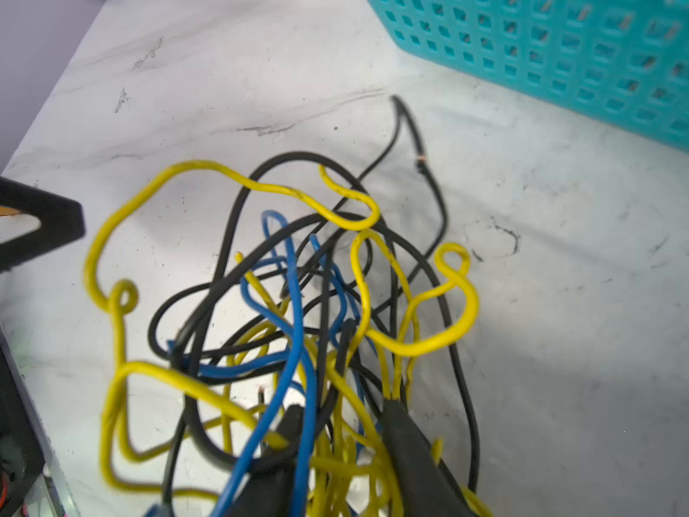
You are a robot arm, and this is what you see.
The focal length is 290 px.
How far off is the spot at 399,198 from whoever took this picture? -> 158 mm
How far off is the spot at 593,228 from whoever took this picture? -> 123 mm
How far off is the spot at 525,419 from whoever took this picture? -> 118 mm
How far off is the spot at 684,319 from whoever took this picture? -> 108 mm
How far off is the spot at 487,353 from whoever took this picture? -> 128 mm
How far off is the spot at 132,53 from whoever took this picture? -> 311 mm
